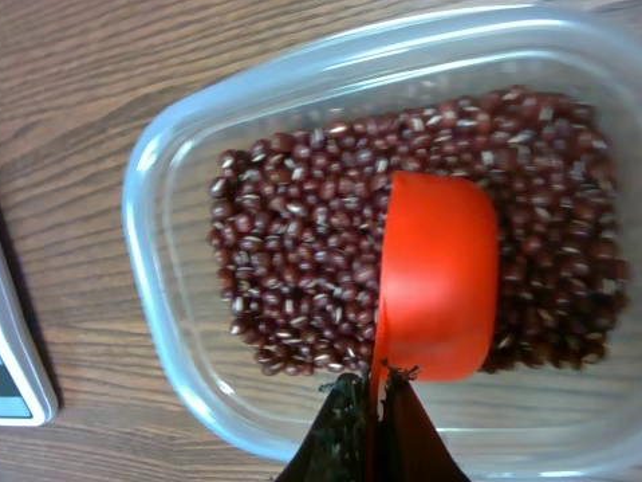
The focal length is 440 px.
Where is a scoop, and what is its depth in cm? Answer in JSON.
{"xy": [438, 254], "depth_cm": 11.5}
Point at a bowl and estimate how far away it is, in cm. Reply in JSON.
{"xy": [531, 423], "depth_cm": 18.6}
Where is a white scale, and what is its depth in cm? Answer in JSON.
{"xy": [7, 396], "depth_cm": 26.9}
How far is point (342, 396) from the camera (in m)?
0.080
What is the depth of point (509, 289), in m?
0.142
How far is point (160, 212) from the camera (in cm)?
13.7
